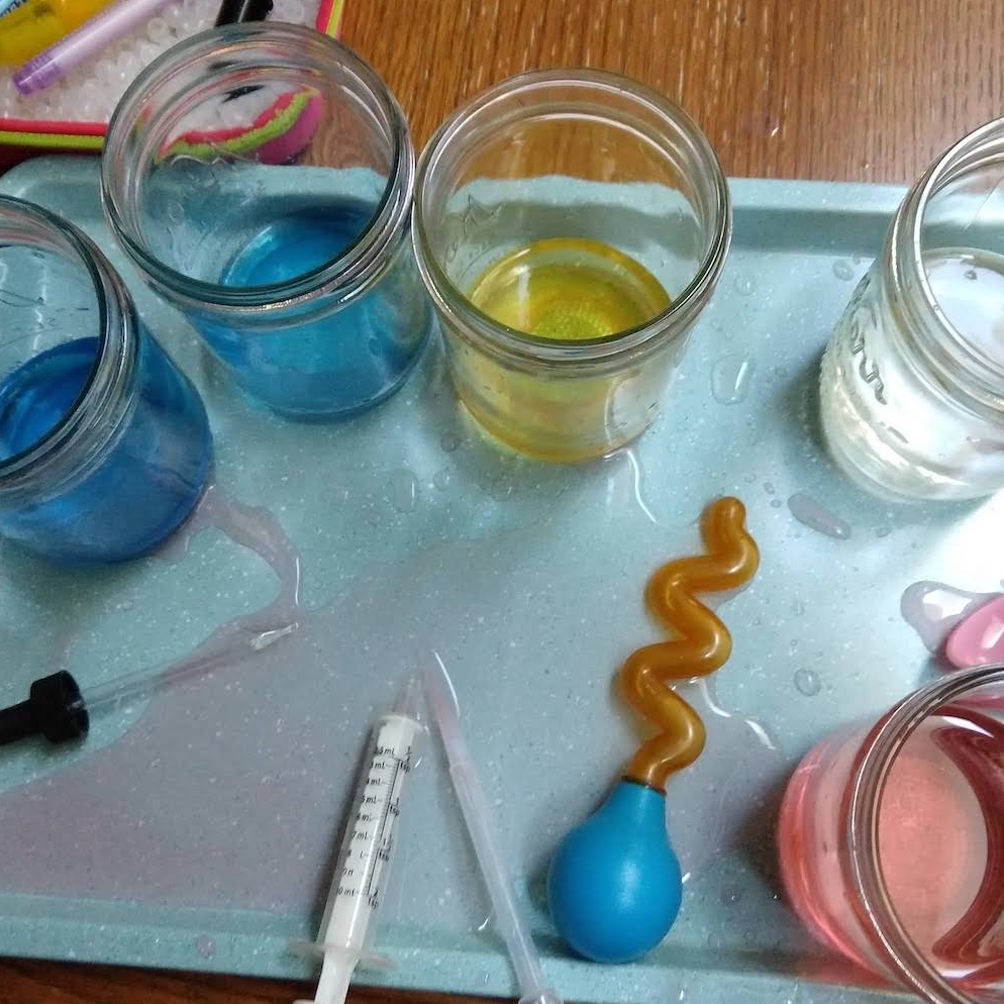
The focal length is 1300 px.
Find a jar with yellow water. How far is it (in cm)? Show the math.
Location: (568, 256)
Opposite edges: (556, 459), (580, 70)
Size in pixels = √((580 − 556)² + (459 − 70)²) = 390 px
Actual size ≈ 11.4 cm
Depth = focal length × actual size ÷ size in pixels = 1300 × 11.4 ÷ 390 = 38.0 cm
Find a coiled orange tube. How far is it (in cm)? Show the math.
Location: (689, 643)
Opposite edges: (644, 781), (728, 497)
Size in pixels = √((728 − 644)² + (781 − 497)²) = 296 px
Actual size ≈ 8.5 cm
Depth = focal length × actual size ÷ size in pixels = 1300 × 8.5 ÷ 296 = 37.3 cm
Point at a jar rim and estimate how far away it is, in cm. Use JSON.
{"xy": [76, 413], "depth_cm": 33.7}
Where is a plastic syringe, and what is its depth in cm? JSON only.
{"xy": [363, 861], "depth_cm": 36.0}
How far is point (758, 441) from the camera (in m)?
0.394
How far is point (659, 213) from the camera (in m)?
0.390
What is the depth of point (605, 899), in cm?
34.6
